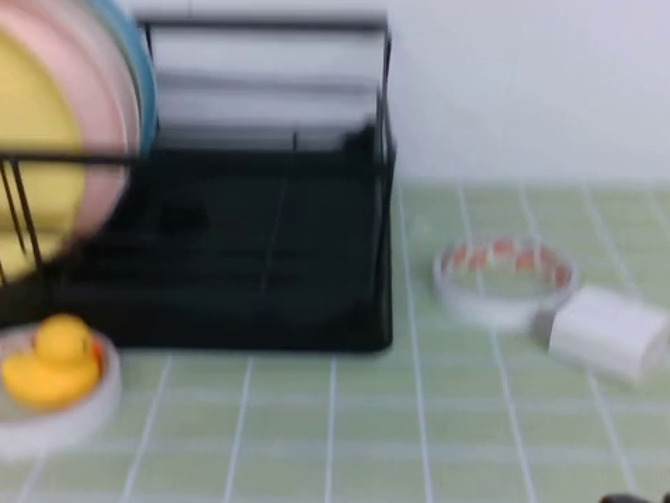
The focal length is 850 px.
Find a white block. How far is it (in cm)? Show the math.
Pixel: (610, 332)
Edges: (555, 315), (665, 349)
Apparent span = sqrt((665 - 555)^2 + (349 - 315)^2) = 115 px
Real span ≈ 6.6 cm
Distance = focal length * real span / apparent span = 850 * 6.6 / 115 = 48.8 cm
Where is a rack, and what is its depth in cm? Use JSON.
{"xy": [245, 240], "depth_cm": 59.6}
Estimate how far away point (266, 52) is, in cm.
68.1
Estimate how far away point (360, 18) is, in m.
0.653
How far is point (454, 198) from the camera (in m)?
0.679
